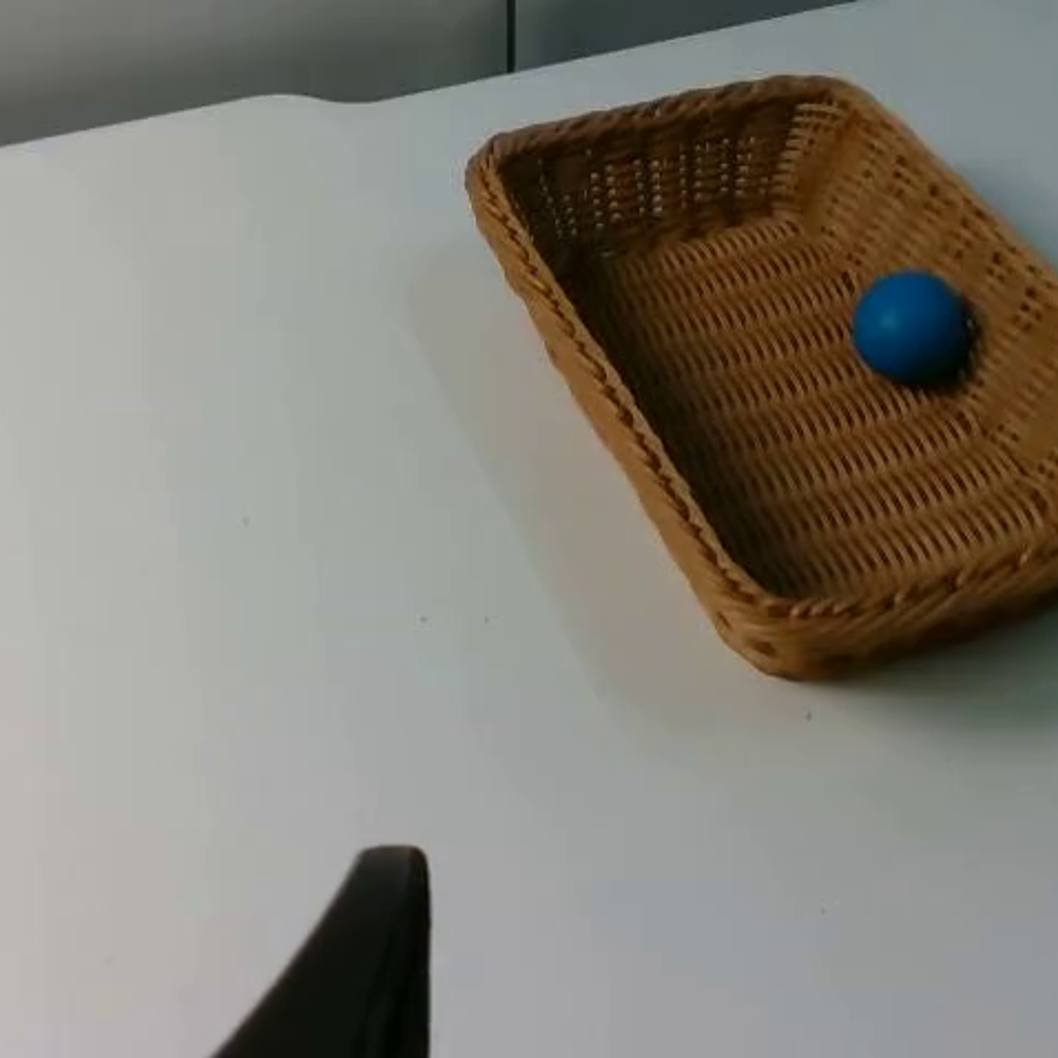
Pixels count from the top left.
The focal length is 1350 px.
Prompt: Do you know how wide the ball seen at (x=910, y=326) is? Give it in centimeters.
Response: Approximately 5.1 centimetres

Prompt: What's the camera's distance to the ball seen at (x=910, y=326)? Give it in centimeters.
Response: Approximately 56.4 centimetres

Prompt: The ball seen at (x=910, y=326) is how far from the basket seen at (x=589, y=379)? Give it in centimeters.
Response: Approximately 15.2 centimetres

